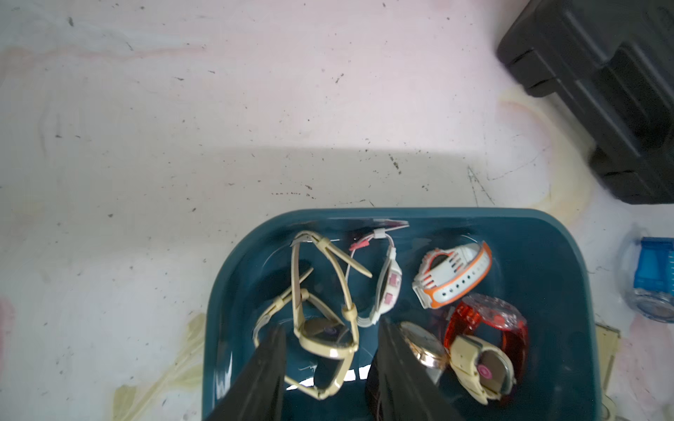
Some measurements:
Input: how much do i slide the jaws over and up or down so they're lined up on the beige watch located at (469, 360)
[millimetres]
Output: 89 millimetres right, 66 millimetres down
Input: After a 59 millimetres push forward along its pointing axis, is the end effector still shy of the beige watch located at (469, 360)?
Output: no
